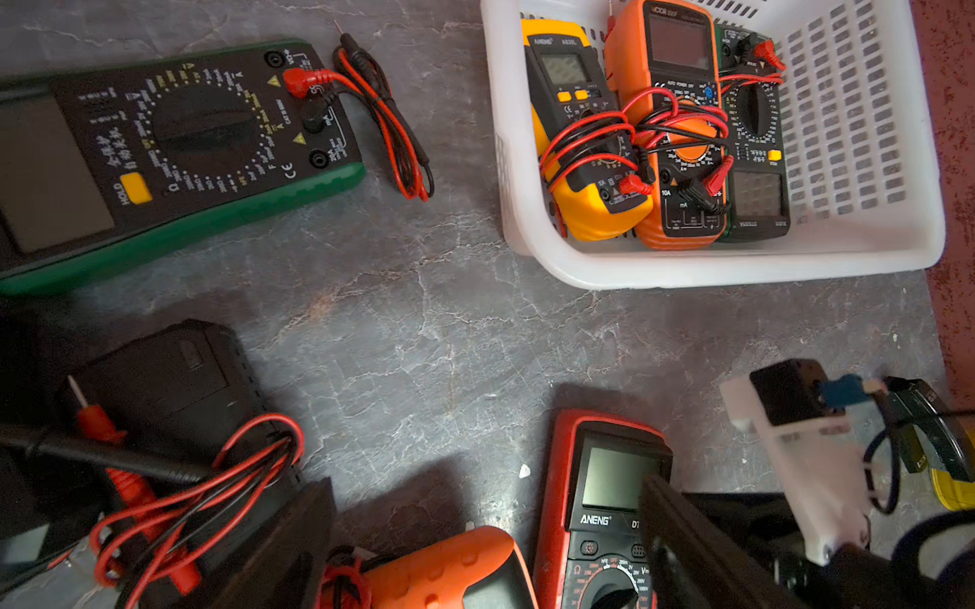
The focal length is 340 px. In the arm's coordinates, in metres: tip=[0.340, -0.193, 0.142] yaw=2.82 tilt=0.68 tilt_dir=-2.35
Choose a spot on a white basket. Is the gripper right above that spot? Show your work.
White basket: pixel (685, 268)
Going straight down, the gripper lands at: (414, 414)
Error right in the picture ≈ 0.108 m
Error up in the picture ≈ 0.073 m
Picture right, in the arm's axes = (cos(yaw), sin(yaw)) = (cos(2.82), sin(2.82)) = (-0.949, 0.316)
Picture up, in the arm's axes = (-sin(yaw), cos(yaw)) = (-0.316, -0.949)
Move = error right * picture right + error up * picture up = 0.108 * (-0.949, 0.316) + 0.073 * (-0.316, -0.949) = (-0.126, -0.035) m
Goal = tip + move = (0.340, -0.193) + (-0.126, -0.035) = (0.214, -0.228) m
Length of the move = sqrt((-0.126)^2 + (-0.035)^2) = 0.131 m
Lined up (within 0.02 m)? 0.131 >= 0.02, so no
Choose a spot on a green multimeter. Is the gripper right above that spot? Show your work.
Green multimeter: pixel (159, 154)
Going straight down, the gripper lands at: (414, 414)
Error right in the picture ≈ -0.127 m
Error up in the picture ≈ 0.126 m
Picture right, in the arm's axes = (cos(yaw), sin(yaw)) = (cos(2.82), sin(2.82)) = (-0.949, 0.316)
Picture up, in the arm's axes = (-sin(yaw), cos(yaw)) = (-0.316, -0.949)
Move = error right * picture right + error up * picture up = -0.127 * (-0.949, 0.316) + 0.126 * (-0.316, -0.949) = (0.081, -0.160) m
Goal = tip + move = (0.340, -0.193) + (0.081, -0.160) = (0.421, -0.353) m
Length of the move = sqrt(0.081^2 + (-0.160)^2) = 0.179 m
Lined up (within 0.02 m)? 0.179 >= 0.02, so no
